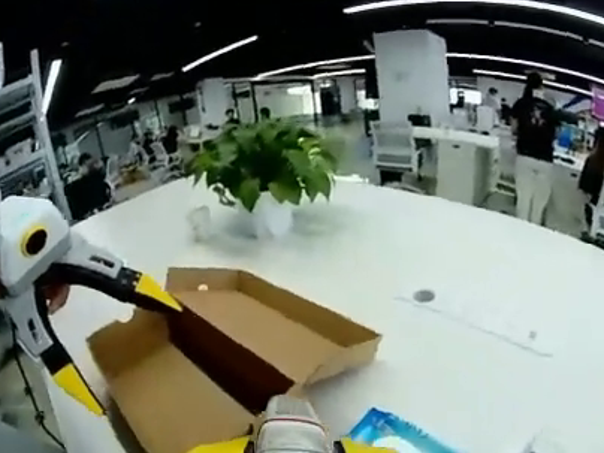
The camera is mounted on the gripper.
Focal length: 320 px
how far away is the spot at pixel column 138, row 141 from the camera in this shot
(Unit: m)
5.430 metres

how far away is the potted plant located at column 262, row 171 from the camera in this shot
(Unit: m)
0.723 metres

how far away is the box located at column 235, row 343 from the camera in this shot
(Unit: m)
0.336 metres

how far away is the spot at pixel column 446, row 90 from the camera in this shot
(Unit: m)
4.680 metres

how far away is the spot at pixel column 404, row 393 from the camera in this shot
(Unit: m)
0.340 metres

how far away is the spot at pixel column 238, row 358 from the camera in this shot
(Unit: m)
0.341 metres

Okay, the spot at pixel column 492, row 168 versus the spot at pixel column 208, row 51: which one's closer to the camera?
the spot at pixel column 492, row 168

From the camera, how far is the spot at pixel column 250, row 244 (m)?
0.800 metres

